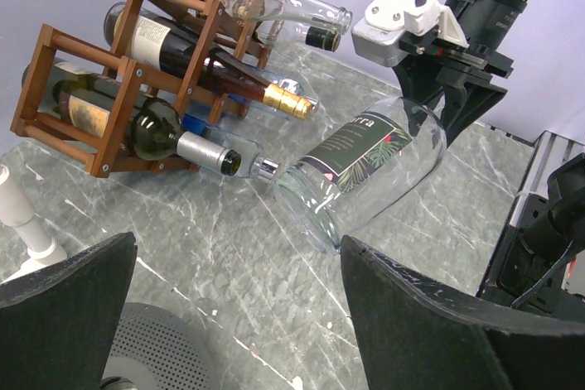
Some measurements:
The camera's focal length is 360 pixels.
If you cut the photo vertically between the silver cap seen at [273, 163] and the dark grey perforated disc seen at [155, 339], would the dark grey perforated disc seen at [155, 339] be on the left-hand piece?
Yes
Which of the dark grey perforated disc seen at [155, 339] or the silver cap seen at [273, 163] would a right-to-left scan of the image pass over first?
The silver cap
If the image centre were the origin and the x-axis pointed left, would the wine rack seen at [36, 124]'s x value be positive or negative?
Positive
